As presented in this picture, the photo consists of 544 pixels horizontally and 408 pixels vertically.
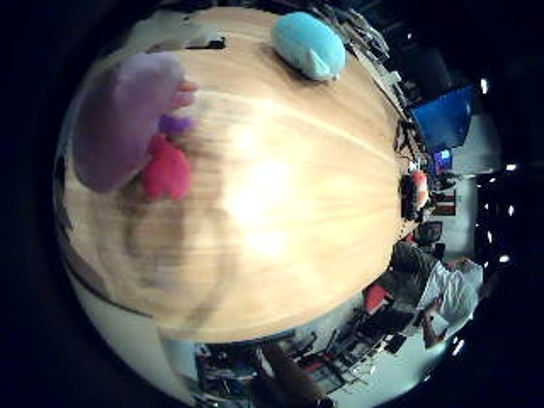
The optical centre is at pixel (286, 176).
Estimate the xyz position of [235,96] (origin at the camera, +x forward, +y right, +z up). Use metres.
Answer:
(0.122, -0.056, 0.106)

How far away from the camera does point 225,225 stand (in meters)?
0.114

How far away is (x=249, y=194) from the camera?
12.6cm

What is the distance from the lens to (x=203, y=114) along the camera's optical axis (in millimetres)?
107

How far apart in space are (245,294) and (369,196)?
0.845 feet

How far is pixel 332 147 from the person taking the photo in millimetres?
180

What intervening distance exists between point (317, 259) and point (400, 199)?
53.6cm

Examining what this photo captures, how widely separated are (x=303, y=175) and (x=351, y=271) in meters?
0.198

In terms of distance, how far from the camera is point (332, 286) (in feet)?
0.561

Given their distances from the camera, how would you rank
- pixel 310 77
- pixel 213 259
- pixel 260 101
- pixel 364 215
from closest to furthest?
pixel 213 259
pixel 260 101
pixel 310 77
pixel 364 215

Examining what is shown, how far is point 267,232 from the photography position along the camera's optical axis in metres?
0.132

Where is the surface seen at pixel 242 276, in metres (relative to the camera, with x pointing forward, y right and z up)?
(0.117, -0.045, -0.095)

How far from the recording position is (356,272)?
0.653ft

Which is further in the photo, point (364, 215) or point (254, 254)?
point (364, 215)

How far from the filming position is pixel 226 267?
111 millimetres

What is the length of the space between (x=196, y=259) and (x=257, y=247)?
6.5 cm

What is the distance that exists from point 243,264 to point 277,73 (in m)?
0.251

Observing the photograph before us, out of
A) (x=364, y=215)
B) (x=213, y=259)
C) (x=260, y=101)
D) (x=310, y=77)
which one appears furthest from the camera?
(x=364, y=215)

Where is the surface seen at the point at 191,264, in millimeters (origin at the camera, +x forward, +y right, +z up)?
(96, -92, -75)

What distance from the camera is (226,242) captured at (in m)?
0.114

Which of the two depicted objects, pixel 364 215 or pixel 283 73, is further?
pixel 364 215

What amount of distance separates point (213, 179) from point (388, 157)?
15.55 inches

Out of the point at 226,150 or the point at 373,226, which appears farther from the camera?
the point at 373,226
